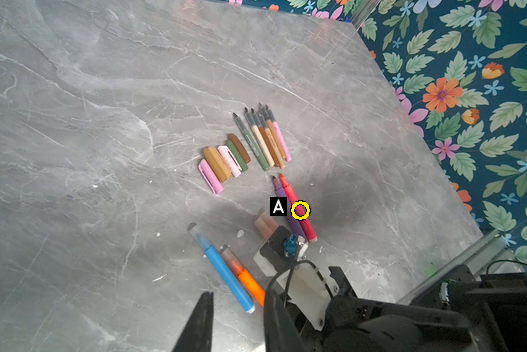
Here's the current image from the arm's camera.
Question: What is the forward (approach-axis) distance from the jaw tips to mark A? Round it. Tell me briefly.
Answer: About 26 centimeters along the axis.

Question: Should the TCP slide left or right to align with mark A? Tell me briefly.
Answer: I'm going with right.

